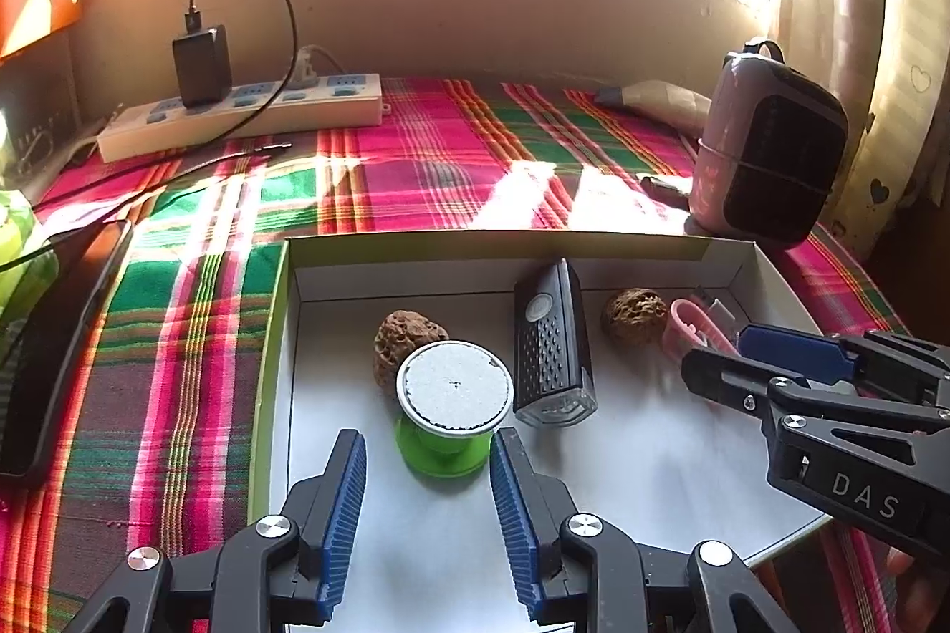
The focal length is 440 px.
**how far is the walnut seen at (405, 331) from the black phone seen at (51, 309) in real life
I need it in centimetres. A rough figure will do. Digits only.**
20

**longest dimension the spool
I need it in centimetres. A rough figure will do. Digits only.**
4

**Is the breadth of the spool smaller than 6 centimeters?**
yes

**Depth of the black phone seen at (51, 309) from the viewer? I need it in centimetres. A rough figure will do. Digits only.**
17

